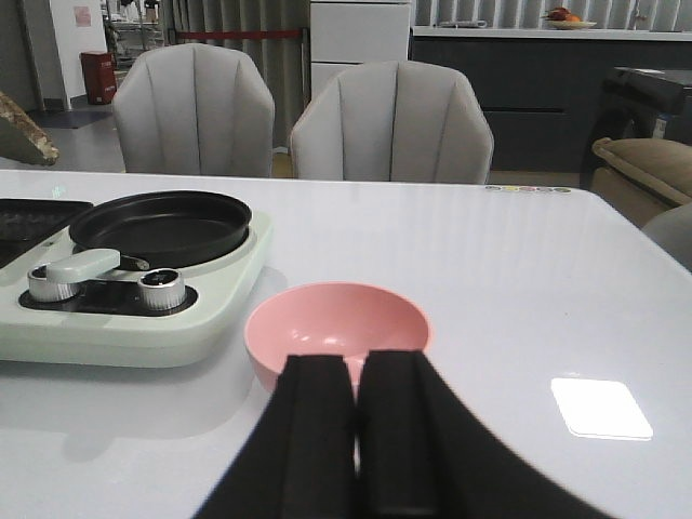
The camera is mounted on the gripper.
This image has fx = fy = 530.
Checking: how far is the surface at (241, 294) from my camera right now? In mm, please. Format: JSON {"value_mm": 439}
Between the surface at (302, 162) and the surface at (396, 464), which is nearer the lens? Format: JSON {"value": "surface at (396, 464)"}
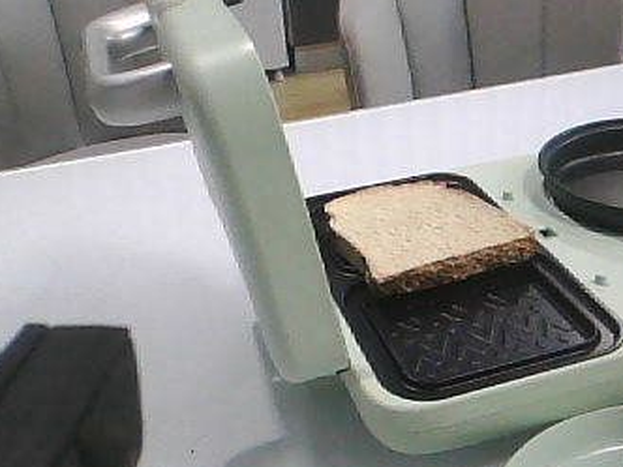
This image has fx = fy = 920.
Checking: how far is the surface at (74, 107) from my camera right now? In mm, please. Format: JSON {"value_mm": 1746}
Between the surface at (511, 188) and the surface at (34, 117), which is nearer the lens? Format: JSON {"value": "surface at (511, 188)"}
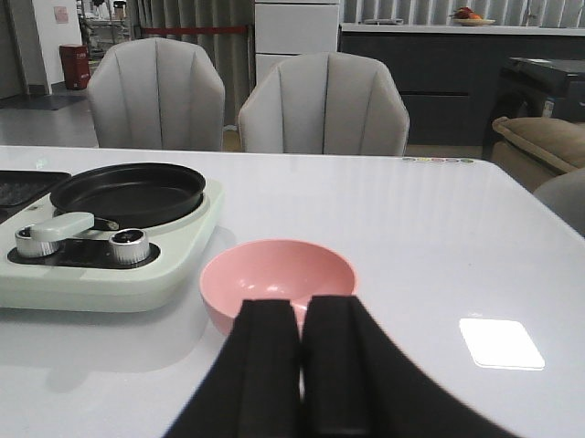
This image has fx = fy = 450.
Checking: how far is the surface at (302, 381) from my camera right now? In mm, please. Format: JSON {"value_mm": 92}
Between the surface at (430, 299) and the surface at (475, 381), which is nearer the lens? Format: JSON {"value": "surface at (475, 381)"}
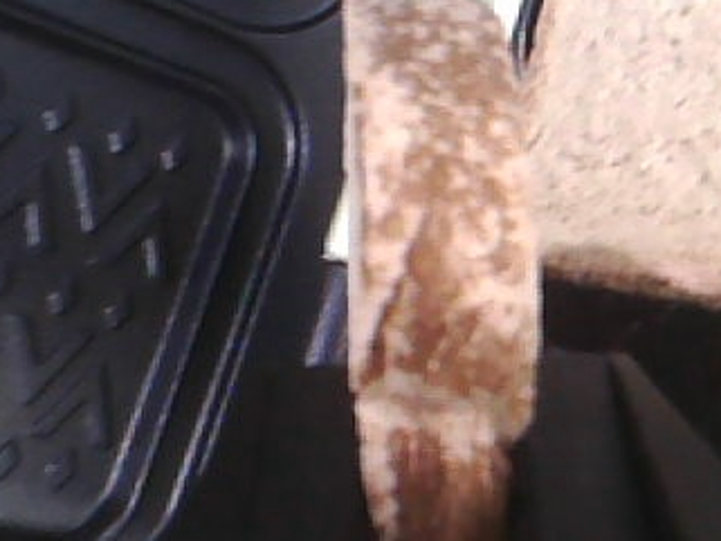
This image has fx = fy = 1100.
Checking: how far is the surface at (391, 14) from my camera right now? In mm, please. Format: JSON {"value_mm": 116}
Between the surface at (690, 5) and the surface at (502, 539), which is nearer the lens? Format: JSON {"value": "surface at (502, 539)"}
